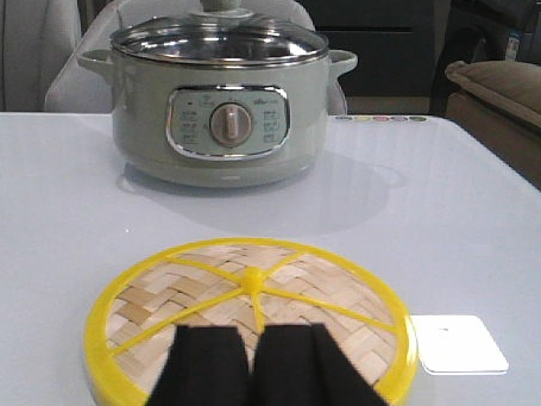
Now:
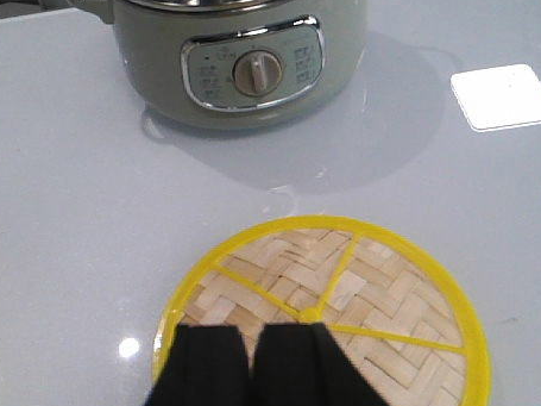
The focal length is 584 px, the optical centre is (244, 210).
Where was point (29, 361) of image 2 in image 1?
out of view
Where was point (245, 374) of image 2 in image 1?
on the gripper
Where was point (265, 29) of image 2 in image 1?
[242, 86]
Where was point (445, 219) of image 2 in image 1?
[385, 262]
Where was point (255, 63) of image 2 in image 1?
[230, 114]
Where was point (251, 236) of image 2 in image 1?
[204, 244]
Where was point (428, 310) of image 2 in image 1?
[364, 299]
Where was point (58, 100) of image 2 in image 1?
[44, 160]
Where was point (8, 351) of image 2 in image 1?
out of view
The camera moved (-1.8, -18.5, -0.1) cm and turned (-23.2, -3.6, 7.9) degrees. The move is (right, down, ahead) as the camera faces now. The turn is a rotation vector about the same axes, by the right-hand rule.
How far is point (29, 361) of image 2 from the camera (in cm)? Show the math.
Match in image 1: out of view, so can't triangulate
Estimated depth ≈ 43.9 cm
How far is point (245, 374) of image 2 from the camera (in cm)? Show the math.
Match in image 1: it moves with the camera, so can't triangulate
Estimated depth ≈ 10.0 cm
